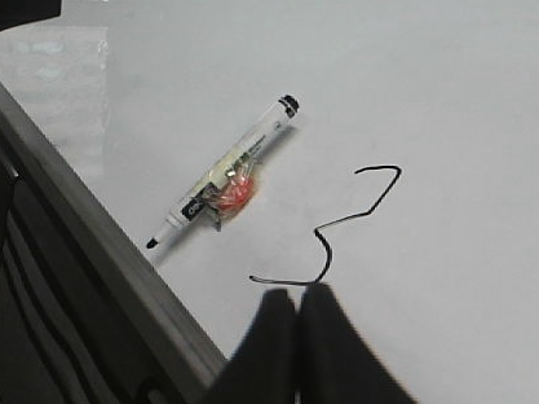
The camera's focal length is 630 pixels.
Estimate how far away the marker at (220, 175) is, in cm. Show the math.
Actual size ≈ 13.7 cm
Edge pixels: (148, 248), (295, 100)
Size in the image = √((295 - 148)² + (248 - 100)²) = 209 px
Depth = focal length × actual size / size in the image = 630 × 13.7 / 209 = 41.3 cm
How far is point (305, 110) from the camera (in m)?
0.457
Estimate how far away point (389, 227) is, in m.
0.360
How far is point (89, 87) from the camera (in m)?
0.628
